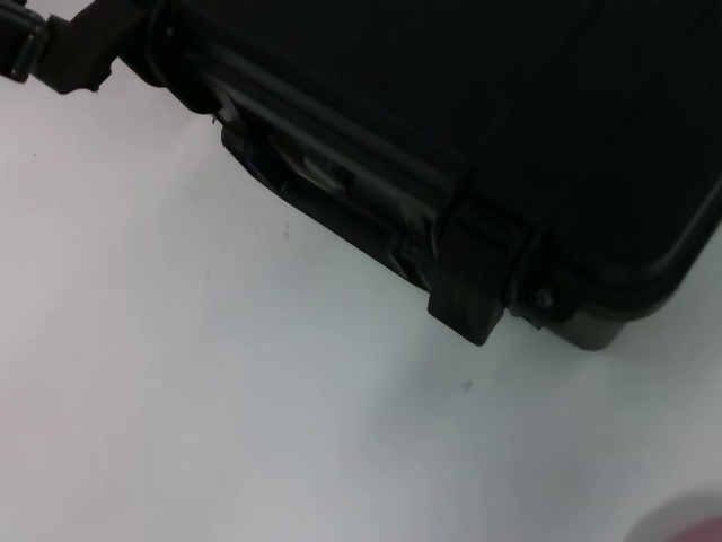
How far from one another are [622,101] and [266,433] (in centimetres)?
20.8

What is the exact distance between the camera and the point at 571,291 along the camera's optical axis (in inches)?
8.54

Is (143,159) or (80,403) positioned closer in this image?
(80,403)

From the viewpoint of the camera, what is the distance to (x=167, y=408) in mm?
342

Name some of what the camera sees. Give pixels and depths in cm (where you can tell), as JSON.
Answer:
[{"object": "latch", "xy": [474, 296], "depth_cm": 21.8}, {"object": "peach", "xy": [690, 531]}]

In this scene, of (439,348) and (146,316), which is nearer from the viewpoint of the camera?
(439,348)

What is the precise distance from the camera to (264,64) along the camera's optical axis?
0.246m

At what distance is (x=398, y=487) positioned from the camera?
1.002 ft

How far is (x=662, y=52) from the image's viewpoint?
8.50 inches

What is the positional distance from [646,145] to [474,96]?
5.3 centimetres

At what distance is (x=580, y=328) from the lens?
26.6 centimetres

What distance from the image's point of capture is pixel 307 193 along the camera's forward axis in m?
0.328

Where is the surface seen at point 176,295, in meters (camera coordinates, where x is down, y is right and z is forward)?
(0.016, -0.085, 0.361)

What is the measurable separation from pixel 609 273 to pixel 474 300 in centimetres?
4.0

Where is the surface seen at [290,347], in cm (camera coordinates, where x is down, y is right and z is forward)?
(4.0, -2.5, 33.6)

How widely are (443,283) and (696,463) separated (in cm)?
14.6

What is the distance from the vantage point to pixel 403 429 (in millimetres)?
312

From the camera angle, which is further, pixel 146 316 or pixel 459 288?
pixel 146 316
